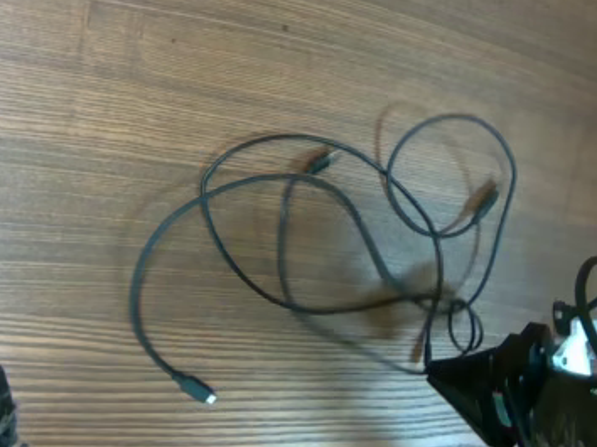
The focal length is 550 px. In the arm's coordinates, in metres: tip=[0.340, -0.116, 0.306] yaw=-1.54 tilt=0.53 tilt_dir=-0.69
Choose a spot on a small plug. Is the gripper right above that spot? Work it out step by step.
Small plug: at (191, 383)
Spot straight below the gripper: (119, 224)
Offset right in the picture: about 0.051 m
Offset up in the picture: about -0.124 m
Picture right, in the arm's axes = (cos(yaw), sin(yaw)) = (cos(-1.54), sin(-1.54)) = (0.031, -1.000)
Picture up, in the arm's axes = (-sin(yaw), cos(yaw)) = (1.000, 0.031)
Move = offset right * picture right + offset up * picture up = 0.051 * (0.031, -1.000) + (-0.124) * (1.000, 0.031) = (-0.122, -0.055) m
Target = tip + move = (0.340, -0.116) + (-0.122, -0.055) = (0.218, -0.171) m
Distance to move = sqrt((-0.122)^2 + (-0.055)^2) = 0.134 m
Lined up (within 0.02 m)? 0.134 >= 0.02, so no
